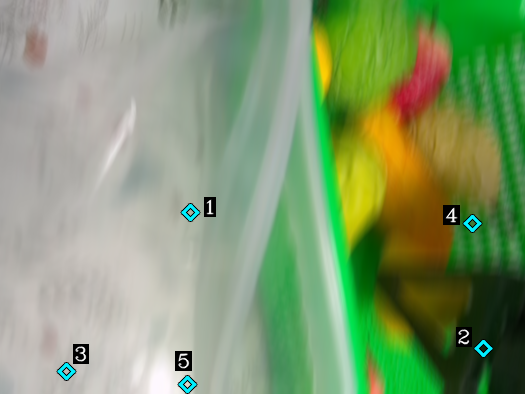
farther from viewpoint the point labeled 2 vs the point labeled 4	The point labeled 4
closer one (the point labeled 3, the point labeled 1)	The point labeled 3
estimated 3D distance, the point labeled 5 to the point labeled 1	8.9 cm
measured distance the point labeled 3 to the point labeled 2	19.9 cm
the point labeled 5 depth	23.2 cm
